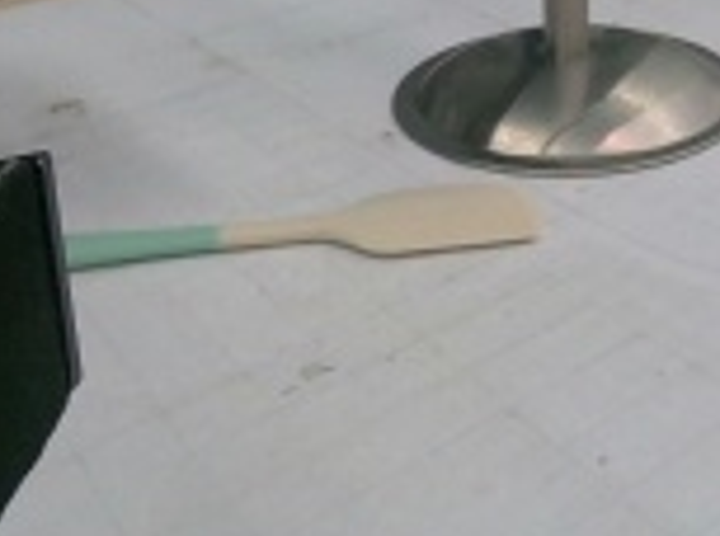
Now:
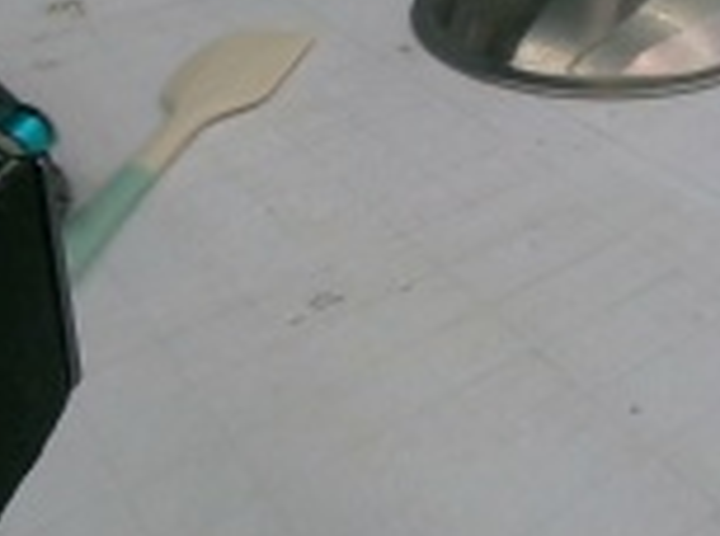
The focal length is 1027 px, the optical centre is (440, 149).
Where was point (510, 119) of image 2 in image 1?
[486, 198]
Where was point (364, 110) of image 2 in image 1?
[349, 194]
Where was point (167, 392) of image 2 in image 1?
[169, 460]
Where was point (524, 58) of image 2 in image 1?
[499, 141]
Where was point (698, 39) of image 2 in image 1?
[661, 118]
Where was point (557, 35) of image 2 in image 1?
[531, 118]
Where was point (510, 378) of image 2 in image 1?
[488, 435]
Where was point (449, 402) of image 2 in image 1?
[431, 459]
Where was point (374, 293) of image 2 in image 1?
[360, 363]
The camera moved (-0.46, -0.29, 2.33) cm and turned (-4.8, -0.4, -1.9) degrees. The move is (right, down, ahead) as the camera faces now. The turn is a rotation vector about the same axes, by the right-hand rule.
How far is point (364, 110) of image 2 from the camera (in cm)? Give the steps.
Same point in image 1: (349, 194)
Lens distortion: small
Without the rotation = (349, 194) rotated by (4.8, 0.4, 1.9) degrees = (356, 105)
Disparity in x = 356 - 364 = -8 px, too small to triangulate
Depth ≈ 34.6 cm
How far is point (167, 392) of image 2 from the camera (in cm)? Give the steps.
Same point in image 1: (169, 460)
Lens distortion: small
Without the rotation = (169, 460) rotated by (4.8, 0.4, 1.9) degrees = (174, 359)
Disparity in y = 359 - 392 = -33 px
Pixels from centre = 359 - 149 = 210 px
Depth = (focal length * move down - pixels from centre * move ahead) / disparity = (1027 * (-0.29) - 210 * 2.33) / (-33) = (-297.83 - 489.3) / (-33) = -787.13 / (-33) = 23.9 cm
